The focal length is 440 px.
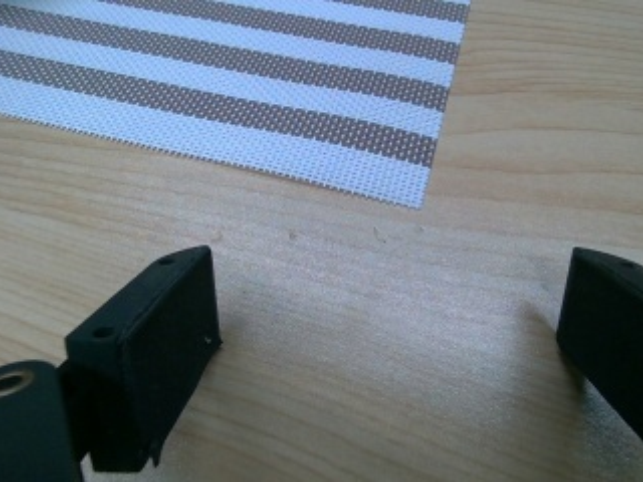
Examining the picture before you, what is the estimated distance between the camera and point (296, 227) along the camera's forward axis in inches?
4.61

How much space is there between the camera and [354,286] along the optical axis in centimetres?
10.8

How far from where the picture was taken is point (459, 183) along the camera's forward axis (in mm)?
121

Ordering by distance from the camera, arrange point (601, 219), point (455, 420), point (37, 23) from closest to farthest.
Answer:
point (455, 420), point (601, 219), point (37, 23)

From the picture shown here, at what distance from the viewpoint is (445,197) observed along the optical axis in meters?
0.12

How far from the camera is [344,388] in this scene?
97 millimetres

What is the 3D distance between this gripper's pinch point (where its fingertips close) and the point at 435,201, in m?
0.02

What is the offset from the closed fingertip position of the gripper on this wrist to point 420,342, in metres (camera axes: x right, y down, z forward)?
(0.007, 0.017, -0.011)

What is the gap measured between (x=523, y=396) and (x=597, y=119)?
9.1 cm

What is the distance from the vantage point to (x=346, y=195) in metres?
0.12

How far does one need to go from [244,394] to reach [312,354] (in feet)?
0.06

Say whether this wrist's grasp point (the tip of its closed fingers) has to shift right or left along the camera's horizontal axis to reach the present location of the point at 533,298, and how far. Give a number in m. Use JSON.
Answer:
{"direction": "right", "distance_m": 0.036}

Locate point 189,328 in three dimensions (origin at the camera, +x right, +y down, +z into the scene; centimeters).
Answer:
(-2.3, 1.5, 7.8)

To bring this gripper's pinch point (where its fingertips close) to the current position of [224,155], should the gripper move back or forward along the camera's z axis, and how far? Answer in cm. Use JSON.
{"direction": "forward", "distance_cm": 1.8}

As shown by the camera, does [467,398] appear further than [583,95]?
No

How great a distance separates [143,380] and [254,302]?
4.5 centimetres

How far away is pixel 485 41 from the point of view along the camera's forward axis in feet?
0.49

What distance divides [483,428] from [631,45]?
14.3 cm

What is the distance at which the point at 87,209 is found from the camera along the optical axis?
4.89 inches

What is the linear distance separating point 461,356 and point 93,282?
0.09 m

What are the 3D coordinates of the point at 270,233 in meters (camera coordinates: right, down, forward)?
(-0.013, -0.002, 0.117)

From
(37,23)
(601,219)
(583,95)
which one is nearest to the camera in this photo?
(601,219)

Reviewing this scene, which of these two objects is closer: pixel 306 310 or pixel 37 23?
pixel 306 310

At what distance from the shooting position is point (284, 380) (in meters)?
0.10

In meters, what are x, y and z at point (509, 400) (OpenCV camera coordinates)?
(0.041, 0.035, 0.093)

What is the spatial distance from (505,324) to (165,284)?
7.6 cm

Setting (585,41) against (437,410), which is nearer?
(437,410)
